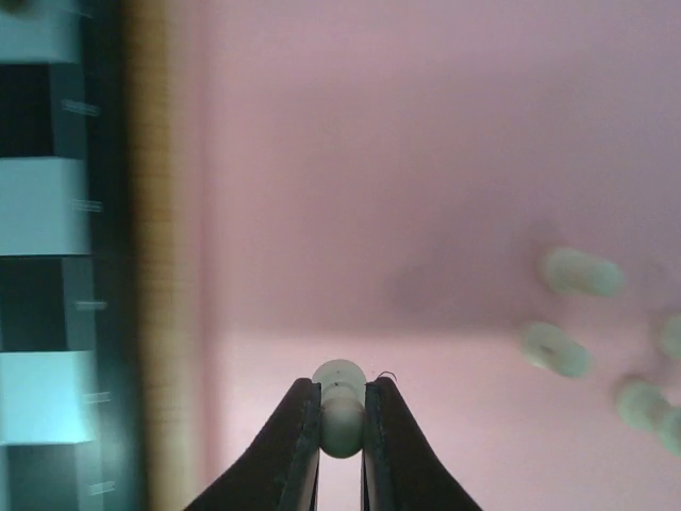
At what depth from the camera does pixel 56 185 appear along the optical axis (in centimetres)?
13.8

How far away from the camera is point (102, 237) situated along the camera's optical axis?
0.455 ft

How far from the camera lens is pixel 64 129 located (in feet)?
0.448

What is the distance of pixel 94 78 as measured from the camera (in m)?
0.136

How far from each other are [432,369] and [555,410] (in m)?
0.048

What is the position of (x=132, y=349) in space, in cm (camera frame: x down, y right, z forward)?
(3.3, -7.2, 14.2)

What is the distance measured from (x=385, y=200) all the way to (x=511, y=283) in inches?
2.13

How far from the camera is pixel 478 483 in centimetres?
15.3

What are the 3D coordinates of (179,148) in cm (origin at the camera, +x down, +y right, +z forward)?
(-3.8, -5.9, 15.0)

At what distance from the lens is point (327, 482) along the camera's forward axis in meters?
0.154

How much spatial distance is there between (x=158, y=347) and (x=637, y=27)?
206 mm

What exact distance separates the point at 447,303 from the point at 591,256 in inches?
2.12

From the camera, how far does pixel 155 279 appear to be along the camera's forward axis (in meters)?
0.154

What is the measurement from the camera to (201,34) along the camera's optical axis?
0.481ft

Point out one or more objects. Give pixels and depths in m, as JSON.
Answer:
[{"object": "board", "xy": [43, 213], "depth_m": 0.138}, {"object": "pink tray", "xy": [351, 160], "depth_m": 0.148}]
